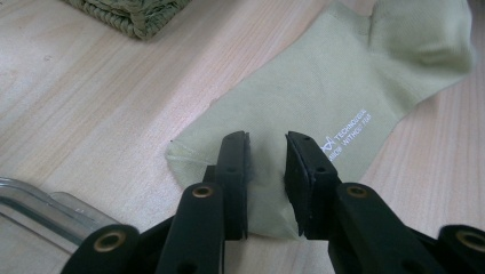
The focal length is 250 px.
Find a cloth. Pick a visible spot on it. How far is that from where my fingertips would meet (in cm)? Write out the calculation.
Where the fingertips would meet: at (264, 153), depth ≈ 11.4 cm
Cloth: at (366, 65), depth ≈ 14.8 cm
Forward = object depth - fingertip depth = 14.8 - 11.4 = 3.4 cm
Right of the fingertips ≈ 6.5 cm
Down from the fingertips ≈ -5.0 cm
Straight-line distance = √(forward² + right² + down²) = √(3.4² + 6.5² + (-5.0)²) = 8.9 cm
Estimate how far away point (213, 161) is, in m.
0.10
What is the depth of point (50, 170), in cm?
9.9
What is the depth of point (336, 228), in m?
0.07
